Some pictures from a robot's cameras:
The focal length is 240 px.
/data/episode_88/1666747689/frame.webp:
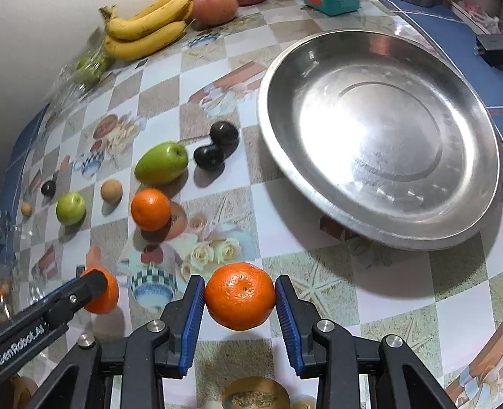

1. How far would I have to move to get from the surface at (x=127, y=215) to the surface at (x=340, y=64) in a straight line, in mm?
Approx. 280 millimetres.
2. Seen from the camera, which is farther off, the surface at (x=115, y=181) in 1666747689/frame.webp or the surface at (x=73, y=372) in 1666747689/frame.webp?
The surface at (x=115, y=181) in 1666747689/frame.webp.
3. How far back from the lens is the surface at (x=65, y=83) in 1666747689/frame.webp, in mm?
Approx. 319 millimetres.
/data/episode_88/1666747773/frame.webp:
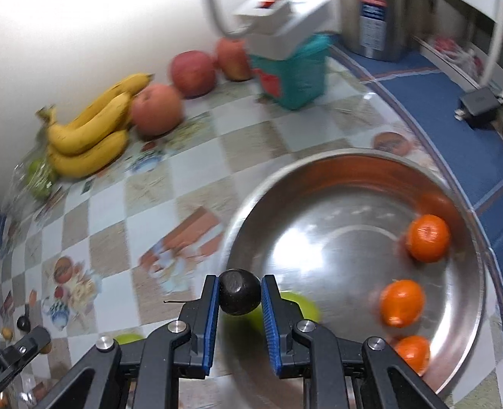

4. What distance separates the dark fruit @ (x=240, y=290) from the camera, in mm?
Approx. 118 millimetres.
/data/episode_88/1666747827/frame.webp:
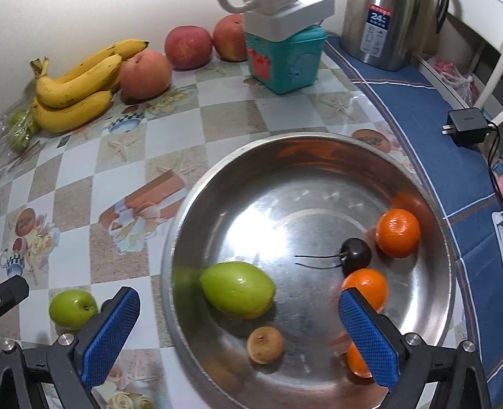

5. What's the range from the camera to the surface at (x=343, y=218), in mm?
Approx. 196 millimetres.
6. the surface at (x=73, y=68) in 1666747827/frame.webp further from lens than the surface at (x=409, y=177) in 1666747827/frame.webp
Yes.
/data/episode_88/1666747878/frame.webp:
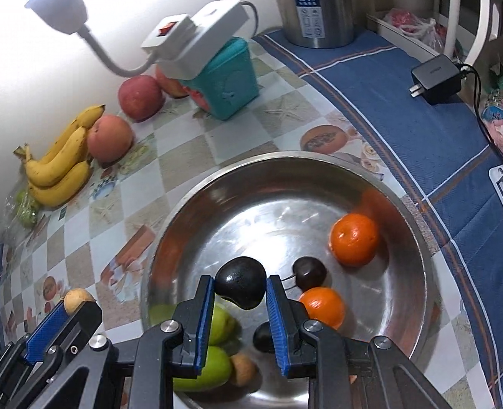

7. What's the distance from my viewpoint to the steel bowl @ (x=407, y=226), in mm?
Approx. 147 millimetres.
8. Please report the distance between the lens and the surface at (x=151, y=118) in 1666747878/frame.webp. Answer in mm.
Approx. 335 millimetres.
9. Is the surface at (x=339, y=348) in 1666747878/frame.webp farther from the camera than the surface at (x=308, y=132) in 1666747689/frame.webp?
No.
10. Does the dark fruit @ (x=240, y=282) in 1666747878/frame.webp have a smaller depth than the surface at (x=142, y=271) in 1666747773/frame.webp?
Yes.
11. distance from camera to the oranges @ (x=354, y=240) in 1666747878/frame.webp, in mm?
Approx. 153 millimetres.
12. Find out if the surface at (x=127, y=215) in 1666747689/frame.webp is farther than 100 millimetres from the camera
Yes.
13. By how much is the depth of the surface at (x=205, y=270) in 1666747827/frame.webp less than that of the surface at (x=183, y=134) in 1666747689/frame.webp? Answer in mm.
75 millimetres.
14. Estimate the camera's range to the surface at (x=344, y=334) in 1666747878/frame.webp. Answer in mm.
Approx. 155 millimetres.
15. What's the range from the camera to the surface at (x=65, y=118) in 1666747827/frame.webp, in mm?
Approx. 246 millimetres.
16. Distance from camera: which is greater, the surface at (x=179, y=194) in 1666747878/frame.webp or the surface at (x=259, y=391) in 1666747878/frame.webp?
The surface at (x=179, y=194) in 1666747878/frame.webp.
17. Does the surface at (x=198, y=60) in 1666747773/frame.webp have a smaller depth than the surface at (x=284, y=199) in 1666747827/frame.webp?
No.
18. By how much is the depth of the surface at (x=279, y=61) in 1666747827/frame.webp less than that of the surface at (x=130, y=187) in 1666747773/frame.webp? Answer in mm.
41 millimetres.
